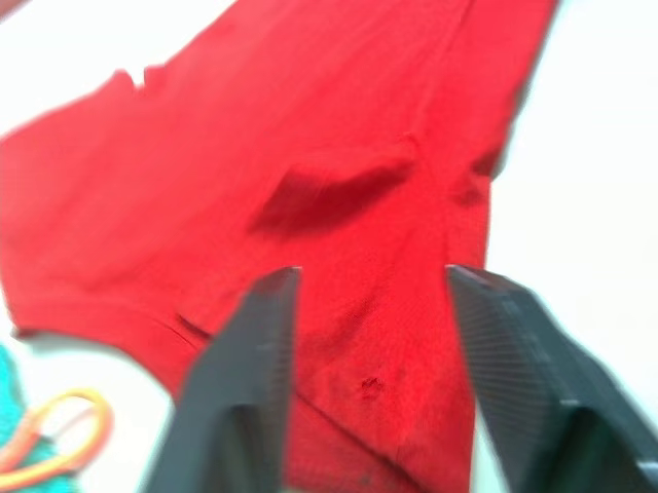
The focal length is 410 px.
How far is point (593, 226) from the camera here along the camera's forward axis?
161mm

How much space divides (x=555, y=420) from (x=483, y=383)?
0.021m

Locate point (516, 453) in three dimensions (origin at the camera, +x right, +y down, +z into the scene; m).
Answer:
(0.032, 0.035, 0.067)

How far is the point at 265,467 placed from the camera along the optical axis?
65mm

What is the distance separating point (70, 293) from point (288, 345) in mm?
163

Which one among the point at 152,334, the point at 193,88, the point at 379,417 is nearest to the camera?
the point at 379,417

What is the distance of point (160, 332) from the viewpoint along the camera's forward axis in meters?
0.180

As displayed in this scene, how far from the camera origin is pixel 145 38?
1.322 feet

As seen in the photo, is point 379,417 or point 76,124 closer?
point 379,417

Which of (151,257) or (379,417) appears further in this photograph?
(151,257)

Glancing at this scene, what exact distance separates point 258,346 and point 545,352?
0.045 meters

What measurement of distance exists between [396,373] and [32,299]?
0.620 feet

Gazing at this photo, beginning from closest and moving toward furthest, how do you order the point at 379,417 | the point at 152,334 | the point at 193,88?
the point at 379,417 < the point at 152,334 < the point at 193,88

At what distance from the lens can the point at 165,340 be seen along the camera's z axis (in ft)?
0.581

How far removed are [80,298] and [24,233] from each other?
8.2 cm

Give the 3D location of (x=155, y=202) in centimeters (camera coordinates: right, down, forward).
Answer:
(-9.2, -2.3, 21.5)

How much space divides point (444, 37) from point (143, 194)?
201 millimetres

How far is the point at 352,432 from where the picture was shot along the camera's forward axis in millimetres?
127

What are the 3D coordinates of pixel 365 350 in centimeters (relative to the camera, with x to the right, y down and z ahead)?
(1.3, 3.7, 14.3)

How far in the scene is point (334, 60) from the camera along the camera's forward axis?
10.37 inches

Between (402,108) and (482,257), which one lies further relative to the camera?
(402,108)

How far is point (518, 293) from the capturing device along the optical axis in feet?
0.242

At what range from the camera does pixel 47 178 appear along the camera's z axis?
0.256m
